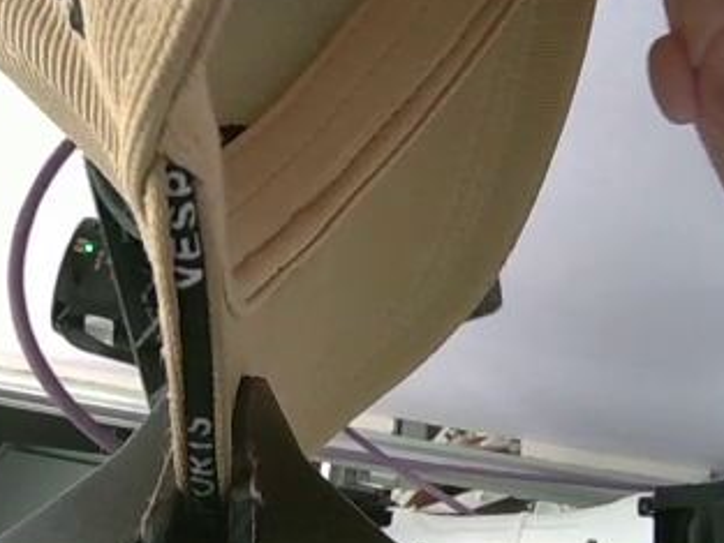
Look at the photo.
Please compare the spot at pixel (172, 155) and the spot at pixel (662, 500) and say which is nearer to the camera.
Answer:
The closer one is the spot at pixel (172, 155).
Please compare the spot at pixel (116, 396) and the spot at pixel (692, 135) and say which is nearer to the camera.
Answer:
The closer one is the spot at pixel (692, 135).
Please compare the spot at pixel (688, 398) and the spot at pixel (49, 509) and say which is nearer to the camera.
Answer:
The closer one is the spot at pixel (49, 509).
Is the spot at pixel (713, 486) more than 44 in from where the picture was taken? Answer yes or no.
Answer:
no
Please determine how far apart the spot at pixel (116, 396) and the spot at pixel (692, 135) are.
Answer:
Around 25 in, point to point.
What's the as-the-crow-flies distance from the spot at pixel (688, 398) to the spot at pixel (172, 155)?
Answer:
Around 34 in.
